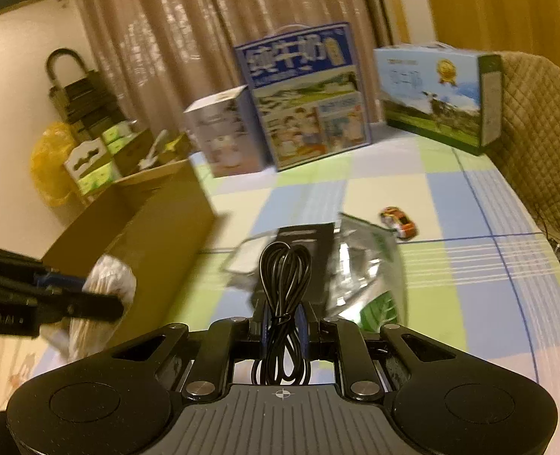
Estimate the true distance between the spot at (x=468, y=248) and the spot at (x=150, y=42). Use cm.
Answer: ~191.8cm
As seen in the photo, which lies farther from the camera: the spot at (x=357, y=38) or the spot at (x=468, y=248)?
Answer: the spot at (x=357, y=38)
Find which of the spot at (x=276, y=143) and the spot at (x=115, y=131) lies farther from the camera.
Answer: the spot at (x=115, y=131)
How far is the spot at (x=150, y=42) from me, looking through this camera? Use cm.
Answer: ~136.0cm
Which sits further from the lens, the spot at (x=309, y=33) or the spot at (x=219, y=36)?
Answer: the spot at (x=219, y=36)
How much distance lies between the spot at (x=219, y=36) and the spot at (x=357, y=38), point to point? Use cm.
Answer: ~73.5cm
